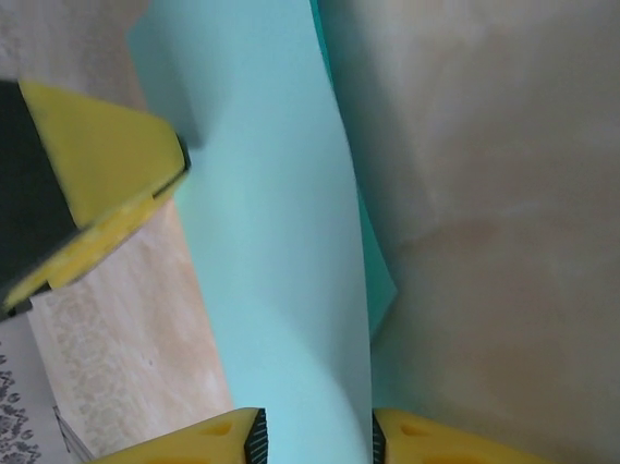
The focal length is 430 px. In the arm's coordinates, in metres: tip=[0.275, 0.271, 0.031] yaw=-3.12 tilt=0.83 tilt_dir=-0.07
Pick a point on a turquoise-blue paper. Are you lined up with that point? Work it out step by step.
Turquoise-blue paper: pixel (232, 70)
Spot straight below the gripper: (376, 387)
Offset right in the picture ≈ -0.052 m
Offset up in the picture ≈ 0.074 m
Picture right, in the arm's axes = (cos(yaw), sin(yaw)) = (cos(-3.12), sin(-3.12)) = (-1.000, -0.022)
Picture up, in the arm's axes = (-sin(yaw), cos(yaw)) = (0.022, -1.000)
Move = offset right × picture right + offset up × picture up = -0.052 × (-1.000, -0.022) + 0.074 × (0.022, -1.000) = (0.054, -0.073) m
New position = tip + move = (0.275, 0.271) + (0.054, -0.073) = (0.329, 0.198) m
Distance to move = √(0.054² + (-0.073)²) = 0.091 m
Lined up (within 0.02 m)? 0.091 ≥ 0.02, so no
